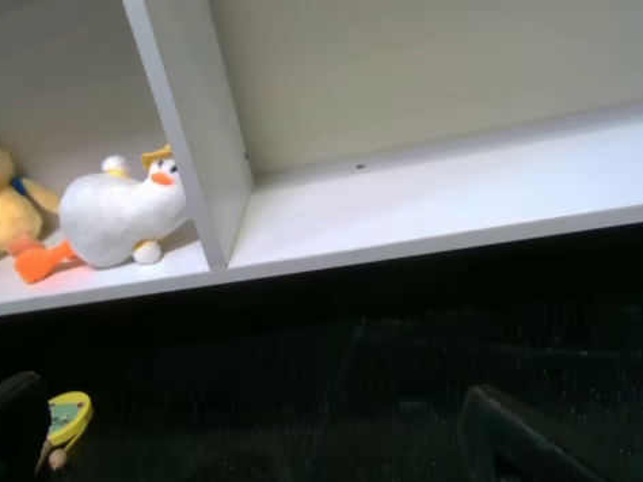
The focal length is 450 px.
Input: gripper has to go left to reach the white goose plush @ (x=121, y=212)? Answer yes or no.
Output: Yes
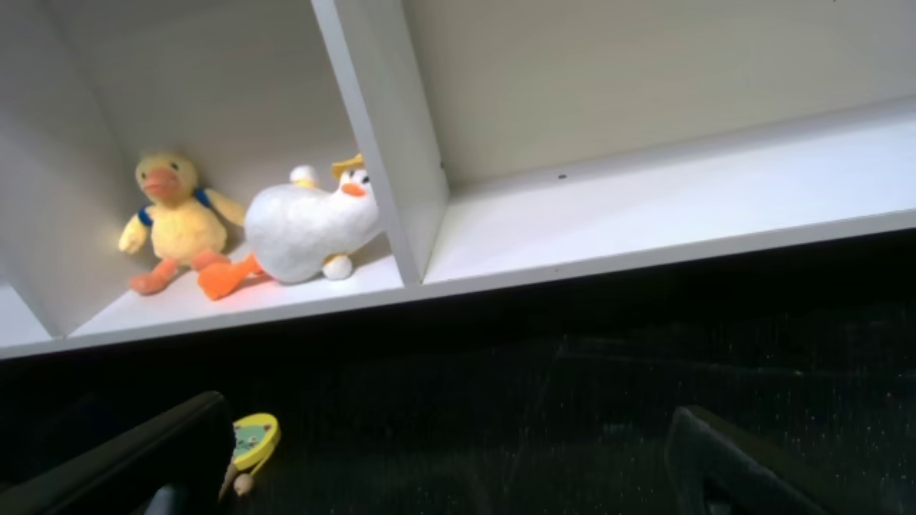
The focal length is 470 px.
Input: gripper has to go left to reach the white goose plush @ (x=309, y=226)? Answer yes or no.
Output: Yes
